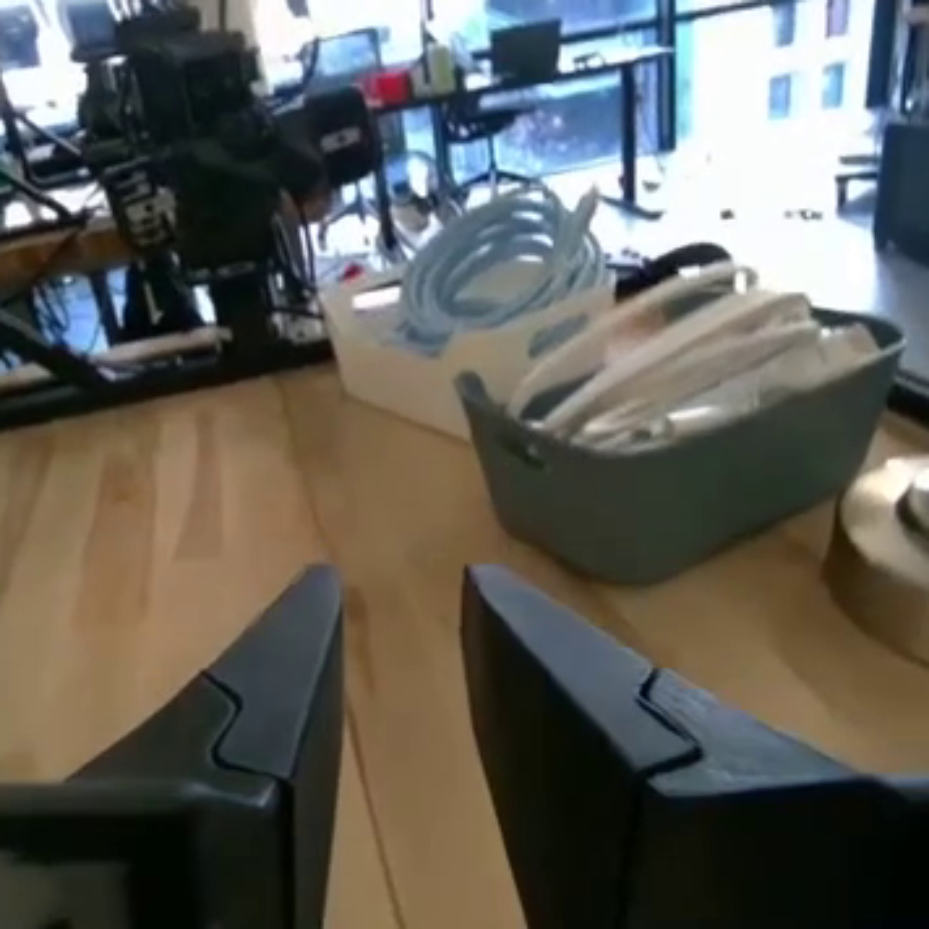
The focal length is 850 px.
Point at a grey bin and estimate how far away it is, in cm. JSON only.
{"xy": [632, 512], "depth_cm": 37.0}
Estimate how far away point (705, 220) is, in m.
4.020
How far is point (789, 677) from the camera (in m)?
0.333
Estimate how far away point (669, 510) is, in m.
0.371
